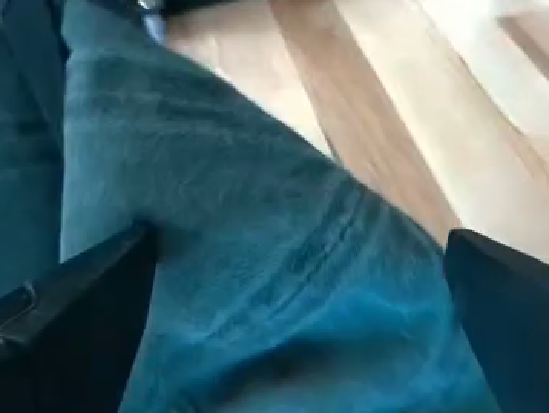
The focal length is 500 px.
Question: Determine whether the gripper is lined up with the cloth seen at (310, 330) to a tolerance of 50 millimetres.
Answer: Yep.

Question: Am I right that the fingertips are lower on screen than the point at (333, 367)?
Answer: Nope.

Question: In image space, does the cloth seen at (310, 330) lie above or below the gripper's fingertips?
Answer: In the image, the cloth seen at (310, 330) is below the gripper's fingertips.

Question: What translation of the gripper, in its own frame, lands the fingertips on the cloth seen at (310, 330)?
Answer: Right 1 millimetre, then down 26 millimetres, then forward 7 millimetres.

